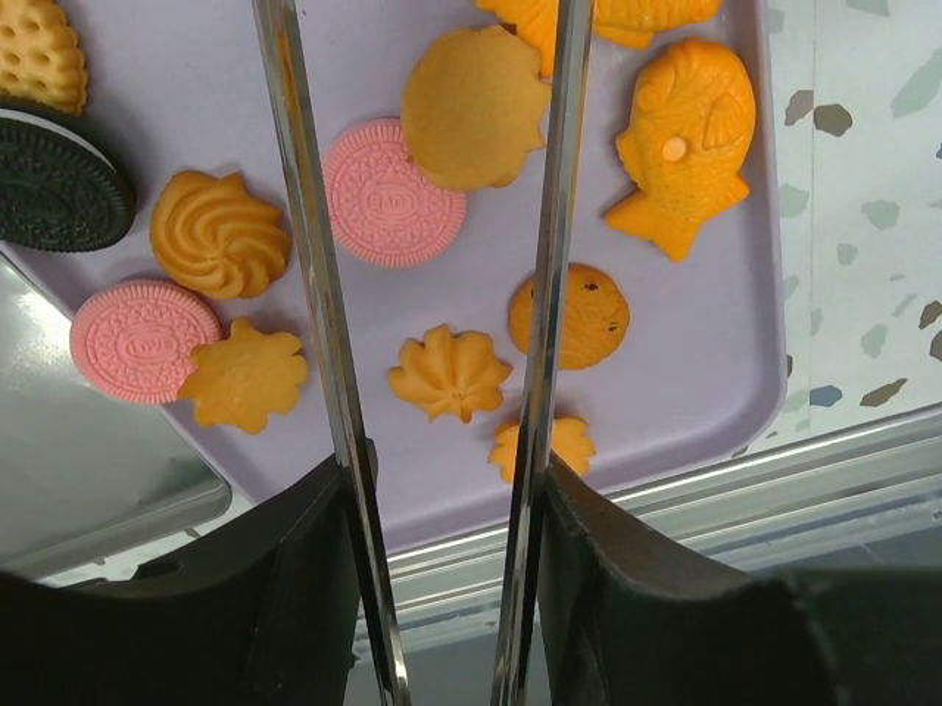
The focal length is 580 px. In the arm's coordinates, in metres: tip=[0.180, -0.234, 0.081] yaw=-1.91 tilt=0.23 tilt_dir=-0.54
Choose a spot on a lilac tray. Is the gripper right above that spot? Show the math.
Lilac tray: at (692, 386)
Spot straight below the gripper: (446, 317)
Error right in the picture ≈ 0.099 m
Error up in the picture ≈ -0.036 m
Picture right, in the arm's axes = (cos(yaw), sin(yaw)) = (cos(-1.91), sin(-1.91)) = (-0.333, -0.943)
Picture up, in the arm's axes = (-sin(yaw), cos(yaw)) = (0.943, -0.333)
Move = error right × picture right + error up × picture up = 0.099 × (-0.333, -0.943) + (-0.036) × (0.943, -0.333) = (-0.067, -0.081) m
Target = tip + move = (0.180, -0.234) + (-0.067, -0.081) = (0.113, -0.315) m
Distance to move = √((-0.067)² + (-0.081)²) = 0.105 m
Lined up (within 0.02 m)? 0.105 ≥ 0.02, so no
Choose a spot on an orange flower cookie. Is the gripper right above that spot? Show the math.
Orange flower cookie: at (221, 243)
Spot straight below the gripper: (446, 317)
Error right in the picture ≈ -0.065 m
Error up in the picture ≈ 0.036 m
Picture right, in the arm's axes = (cos(yaw), sin(yaw)) = (cos(-1.91), sin(-1.91)) = (-0.333, -0.943)
Picture up, in the arm's axes = (-sin(yaw), cos(yaw)) = (0.943, -0.333)
Move = error right × picture right + error up × picture up = -0.065 × (-0.333, -0.943) + 0.036 × (0.943, -0.333) = (0.056, 0.049) m
Target = tip + move = (0.180, -0.234) + (0.056, 0.049) = (0.236, -0.185) m
Distance to move = √(0.056² + 0.049²) = 0.074 m
Lined up (within 0.02 m)? 0.074 ≥ 0.02, so no
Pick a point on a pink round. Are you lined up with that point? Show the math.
Pink round: at (393, 219)
Spot straight below the gripper: (446, 317)
Error right in the picture ≈ -0.015 m
Error up in the picture ≈ 0.039 m
Picture right, in the arm's axes = (cos(yaw), sin(yaw)) = (cos(-1.91), sin(-1.91)) = (-0.333, -0.943)
Picture up, in the arm's axes = (-sin(yaw), cos(yaw)) = (0.943, -0.333)
Move = error right × picture right + error up × picture up = -0.015 × (-0.333, -0.943) + 0.039 × (0.943, -0.333) = (0.042, 0.001) m
Target = tip + move = (0.180, -0.234) + (0.042, 0.001) = (0.222, -0.233) m
Distance to move = √(0.042² + 0.001²) = 0.042 m
Lined up (within 0.02 m)? 0.042 ≥ 0.02, so no
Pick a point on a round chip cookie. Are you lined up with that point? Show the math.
Round chip cookie: at (596, 315)
Spot straight below the gripper: (446, 317)
Error right in the picture ≈ 0.052 m
Error up in the picture ≈ 0.003 m
Picture right, in the arm's axes = (cos(yaw), sin(yaw)) = (cos(-1.91), sin(-1.91)) = (-0.333, -0.943)
Picture up, in the arm's axes = (-sin(yaw), cos(yaw)) = (0.943, -0.333)
Move = error right × picture right + error up × picture up = 0.052 × (-0.333, -0.943) + 0.003 × (0.943, -0.333) = (-0.014, -0.050) m
Target = tip + move = (0.180, -0.234) + (-0.014, -0.050) = (0.166, -0.284) m
Distance to move = √((-0.014)² + (-0.050)²) = 0.052 m
Lined up (within 0.02 m)? 0.052 ≥ 0.02, so no
